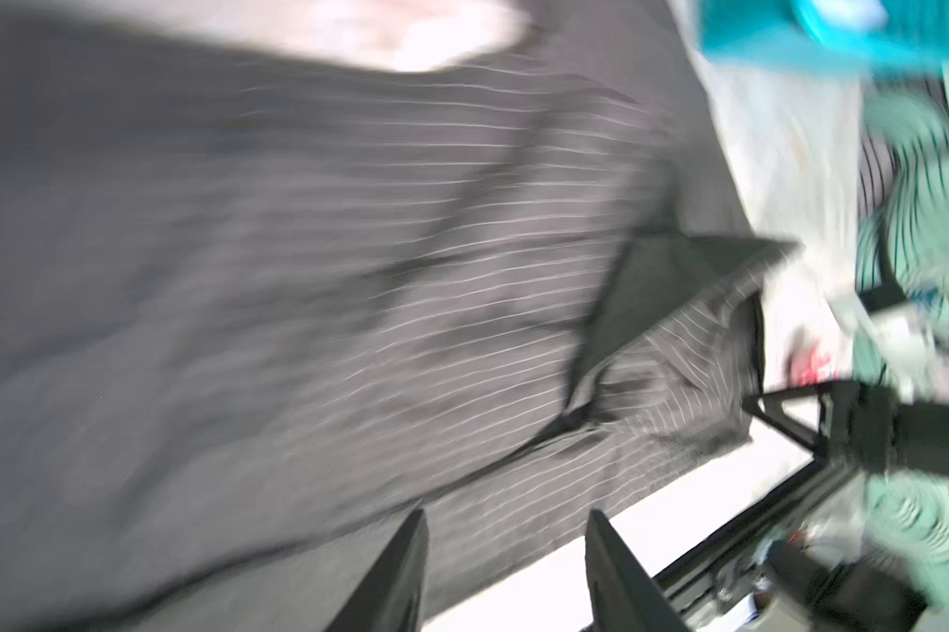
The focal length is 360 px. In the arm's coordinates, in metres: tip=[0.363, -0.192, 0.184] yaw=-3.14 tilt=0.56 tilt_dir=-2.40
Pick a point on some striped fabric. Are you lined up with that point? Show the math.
Striped fabric: at (333, 276)
Spot straight below the gripper: (397, 374)
Gap right in the picture: about -0.038 m
Gap up in the picture: about 0.063 m
Picture right, in the arm's axes = (cos(yaw), sin(yaw)) = (cos(-3.14), sin(-3.14)) = (-1.000, -0.002)
Picture up, in the arm's axes = (-sin(yaw), cos(yaw)) = (0.002, -1.000)
Move = gap right * picture right + gap up * picture up = -0.038 * (-1.000, -0.002) + 0.063 * (0.002, -1.000) = (0.038, -0.063) m
Target = tip + move = (0.363, -0.192) + (0.038, -0.063) = (0.401, -0.255) m
Distance to move = sqrt(0.038^2 + (-0.063)^2) = 0.074 m
Lined up (within 0.02 m)? 0.074 >= 0.02, so no
